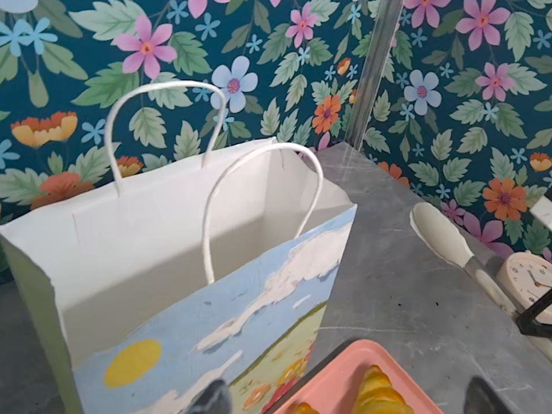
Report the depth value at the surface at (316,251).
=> 31.7 cm
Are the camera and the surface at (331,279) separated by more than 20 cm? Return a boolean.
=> True
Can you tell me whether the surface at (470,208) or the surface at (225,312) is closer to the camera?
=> The surface at (225,312)
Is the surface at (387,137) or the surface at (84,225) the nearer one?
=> The surface at (84,225)
